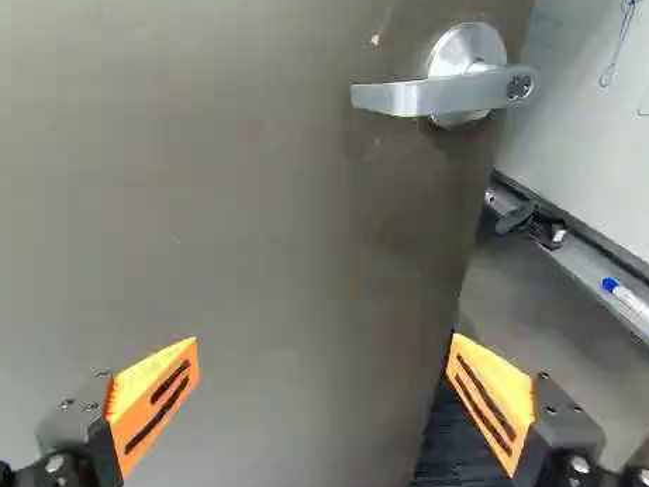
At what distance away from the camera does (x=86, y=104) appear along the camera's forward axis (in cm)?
22.0

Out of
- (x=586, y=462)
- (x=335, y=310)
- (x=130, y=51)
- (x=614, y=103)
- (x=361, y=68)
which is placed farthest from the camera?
(x=614, y=103)

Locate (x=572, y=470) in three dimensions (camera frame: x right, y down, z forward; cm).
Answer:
(7.7, 7.0, 9.9)

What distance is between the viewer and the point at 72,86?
213 mm

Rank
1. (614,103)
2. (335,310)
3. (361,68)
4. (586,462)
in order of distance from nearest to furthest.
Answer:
1. (586,462)
2. (361,68)
3. (335,310)
4. (614,103)

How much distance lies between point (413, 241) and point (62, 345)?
0.362m

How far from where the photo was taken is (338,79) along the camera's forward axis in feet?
0.913

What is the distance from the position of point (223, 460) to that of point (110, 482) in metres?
0.402

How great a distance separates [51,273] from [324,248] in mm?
233

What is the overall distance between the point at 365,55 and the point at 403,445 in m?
0.666

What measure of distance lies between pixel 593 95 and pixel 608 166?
14.9 cm

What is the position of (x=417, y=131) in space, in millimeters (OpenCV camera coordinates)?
(87, -105, 328)

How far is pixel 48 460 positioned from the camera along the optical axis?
0.095m

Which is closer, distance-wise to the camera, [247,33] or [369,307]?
[247,33]

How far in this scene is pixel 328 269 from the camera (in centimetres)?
36.1

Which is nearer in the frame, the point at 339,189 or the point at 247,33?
the point at 247,33

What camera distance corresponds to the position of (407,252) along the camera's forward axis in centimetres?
39.8

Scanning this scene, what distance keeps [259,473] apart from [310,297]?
0.329m

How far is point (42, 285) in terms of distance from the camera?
0.254 metres

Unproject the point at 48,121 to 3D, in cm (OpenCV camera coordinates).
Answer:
(-17.8, -7.8, 21.5)

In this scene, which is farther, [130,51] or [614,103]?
[614,103]

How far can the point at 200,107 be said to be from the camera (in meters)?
0.248

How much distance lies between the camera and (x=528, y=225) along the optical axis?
0.786 m
